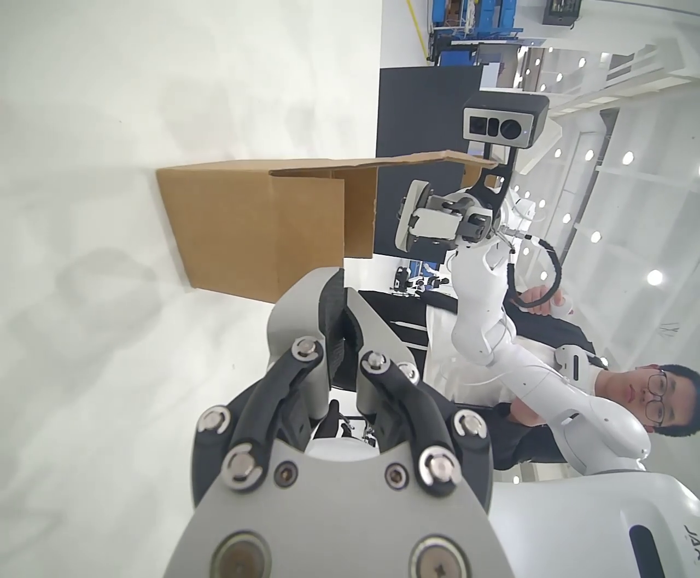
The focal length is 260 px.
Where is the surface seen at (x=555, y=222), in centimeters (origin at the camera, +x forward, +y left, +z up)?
(646.7, -549.3, 180.3)

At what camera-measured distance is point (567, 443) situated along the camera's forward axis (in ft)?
1.52

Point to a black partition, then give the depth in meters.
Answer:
(421, 108), 0.945 meters

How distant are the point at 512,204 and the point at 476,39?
745.3 centimetres

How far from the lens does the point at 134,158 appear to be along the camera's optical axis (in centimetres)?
14.1

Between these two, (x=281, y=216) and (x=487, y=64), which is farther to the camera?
(x=487, y=64)

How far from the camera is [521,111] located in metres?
0.20

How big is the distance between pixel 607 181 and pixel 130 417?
8872 mm

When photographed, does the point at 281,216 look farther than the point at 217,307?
No

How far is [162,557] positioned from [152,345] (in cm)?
18.8

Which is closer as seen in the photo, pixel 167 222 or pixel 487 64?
pixel 167 222

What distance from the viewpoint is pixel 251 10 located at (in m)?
0.19

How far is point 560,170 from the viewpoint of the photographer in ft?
20.25

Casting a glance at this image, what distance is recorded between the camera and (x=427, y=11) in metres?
4.28

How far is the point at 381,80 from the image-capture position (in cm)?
95.1

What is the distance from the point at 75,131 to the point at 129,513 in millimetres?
239

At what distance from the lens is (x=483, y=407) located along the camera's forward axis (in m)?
0.74

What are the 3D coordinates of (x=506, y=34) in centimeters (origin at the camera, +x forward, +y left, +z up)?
(491.9, -341.8, 535.8)
